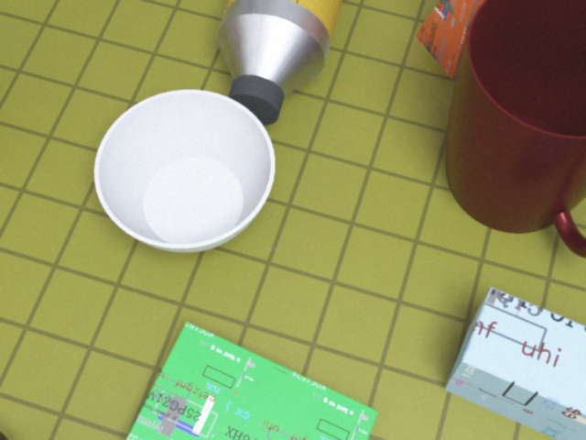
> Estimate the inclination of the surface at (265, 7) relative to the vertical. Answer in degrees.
83
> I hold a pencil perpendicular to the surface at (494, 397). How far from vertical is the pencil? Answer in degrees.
90
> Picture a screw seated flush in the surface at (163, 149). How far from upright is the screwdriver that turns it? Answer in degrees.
63
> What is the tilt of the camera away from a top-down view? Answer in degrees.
25
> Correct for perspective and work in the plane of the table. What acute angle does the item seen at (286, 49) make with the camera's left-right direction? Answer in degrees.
76
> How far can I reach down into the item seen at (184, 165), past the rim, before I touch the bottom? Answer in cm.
4.1
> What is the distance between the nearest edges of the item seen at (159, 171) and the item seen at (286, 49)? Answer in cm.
0.6
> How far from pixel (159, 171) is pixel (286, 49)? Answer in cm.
9.9
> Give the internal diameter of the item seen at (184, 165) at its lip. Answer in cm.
8.9
